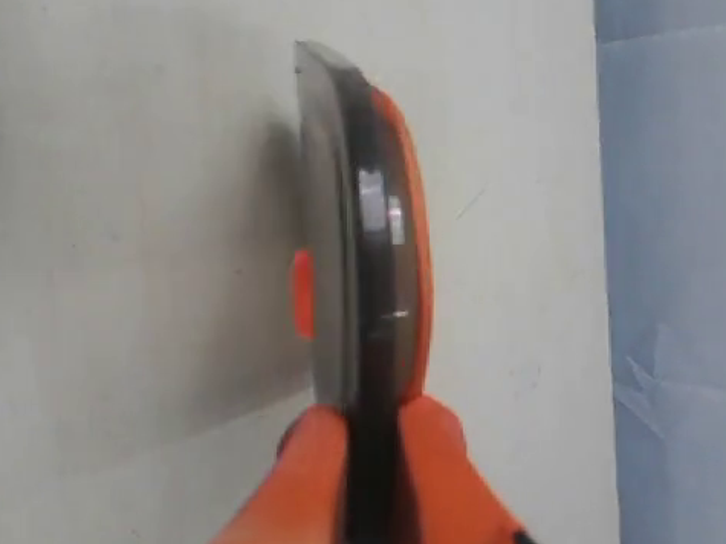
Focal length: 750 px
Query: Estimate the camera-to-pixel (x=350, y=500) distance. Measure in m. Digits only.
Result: 0.09
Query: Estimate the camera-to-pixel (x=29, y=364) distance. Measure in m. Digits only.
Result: 0.25
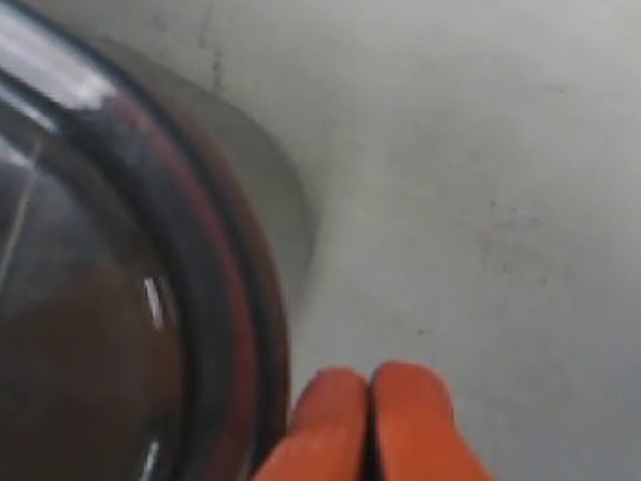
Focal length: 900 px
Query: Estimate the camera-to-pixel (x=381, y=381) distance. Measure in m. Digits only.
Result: 0.11
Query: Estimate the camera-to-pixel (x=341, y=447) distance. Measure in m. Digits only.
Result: 0.09
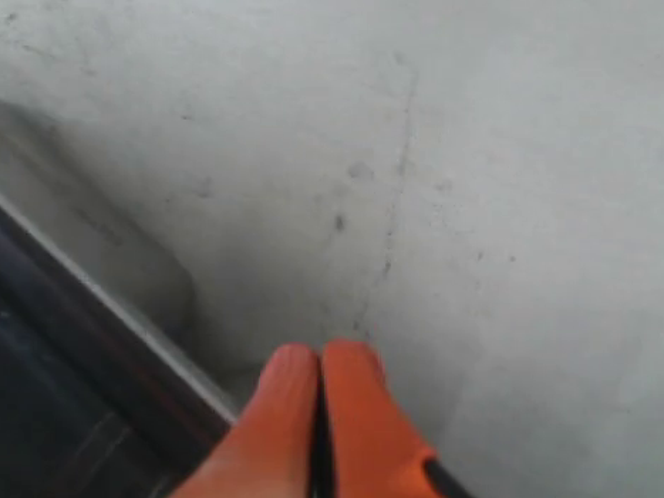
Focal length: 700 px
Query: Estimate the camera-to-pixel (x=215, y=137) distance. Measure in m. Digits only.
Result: 0.19
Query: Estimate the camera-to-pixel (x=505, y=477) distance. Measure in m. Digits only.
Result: 0.19
